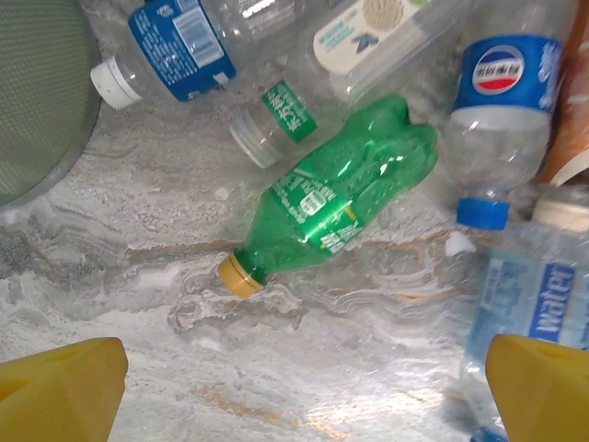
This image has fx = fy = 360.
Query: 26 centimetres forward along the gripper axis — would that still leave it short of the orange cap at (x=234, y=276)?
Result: no
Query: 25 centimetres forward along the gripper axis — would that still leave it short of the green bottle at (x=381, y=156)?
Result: no
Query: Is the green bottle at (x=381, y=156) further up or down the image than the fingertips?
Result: In the image, the green bottle at (x=381, y=156) appears further up.
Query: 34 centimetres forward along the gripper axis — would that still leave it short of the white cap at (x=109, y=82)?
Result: no
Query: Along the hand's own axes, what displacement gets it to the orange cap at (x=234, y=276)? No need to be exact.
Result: The gripper should go 4 centimetres to the left, 6 centimetres down and 12 centimetres forward.
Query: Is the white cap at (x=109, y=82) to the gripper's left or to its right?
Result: The white cap at (x=109, y=82)? left.
